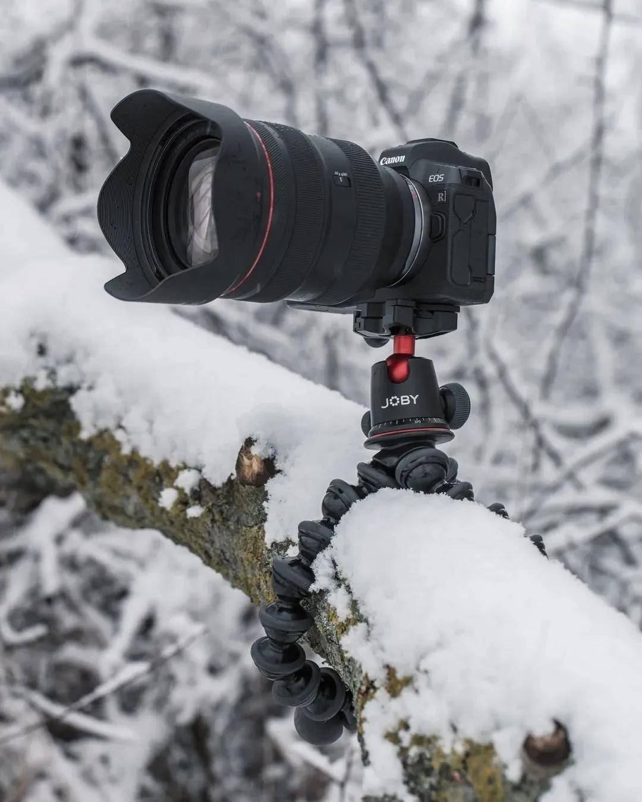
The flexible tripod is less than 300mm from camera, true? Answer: no
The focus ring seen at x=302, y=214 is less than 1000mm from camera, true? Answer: yes
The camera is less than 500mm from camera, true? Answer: no
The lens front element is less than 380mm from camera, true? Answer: no
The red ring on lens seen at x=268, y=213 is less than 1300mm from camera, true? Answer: yes
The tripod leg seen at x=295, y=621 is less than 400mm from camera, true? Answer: no
